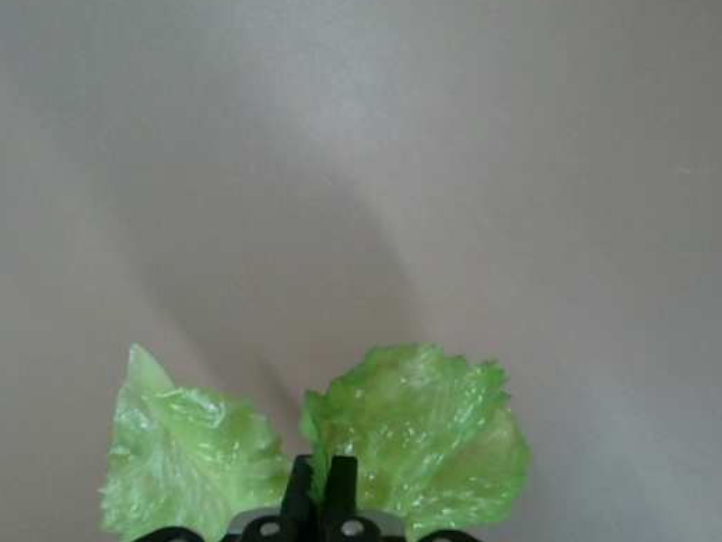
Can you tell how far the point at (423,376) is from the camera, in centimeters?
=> 17.2 cm
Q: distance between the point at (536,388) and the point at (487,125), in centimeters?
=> 14.1 cm
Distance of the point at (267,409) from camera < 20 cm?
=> no
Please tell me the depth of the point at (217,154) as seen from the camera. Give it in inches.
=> 11.8 in
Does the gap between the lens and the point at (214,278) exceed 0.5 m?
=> no
